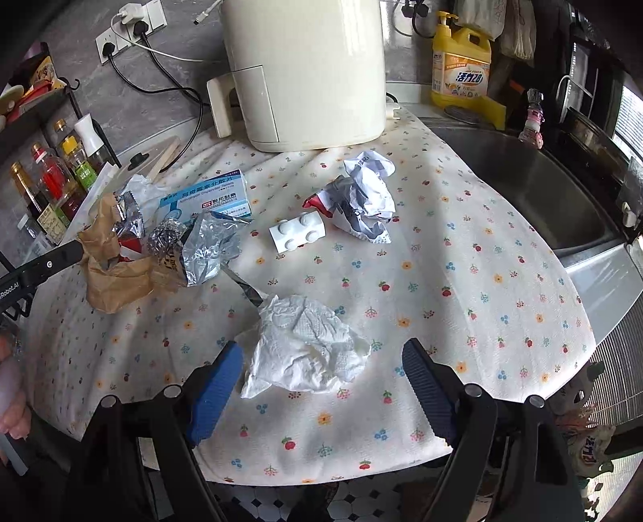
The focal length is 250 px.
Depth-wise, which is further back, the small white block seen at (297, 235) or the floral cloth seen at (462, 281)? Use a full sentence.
Of the small white block seen at (297, 235) and the floral cloth seen at (462, 281), the one farther from the camera is the small white block.
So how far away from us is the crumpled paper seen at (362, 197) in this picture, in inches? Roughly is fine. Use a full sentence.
The crumpled paper seen at (362, 197) has a depth from the camera of 7 in.
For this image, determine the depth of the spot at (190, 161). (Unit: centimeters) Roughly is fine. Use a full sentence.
Measured from the camera, the spot at (190, 161) is 34 cm away.
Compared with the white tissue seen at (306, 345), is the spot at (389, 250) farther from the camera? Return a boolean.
True
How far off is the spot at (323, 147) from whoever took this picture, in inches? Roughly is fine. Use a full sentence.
The z-distance from the camera to the spot at (323, 147) is 12 in.
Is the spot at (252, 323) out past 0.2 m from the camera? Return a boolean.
False
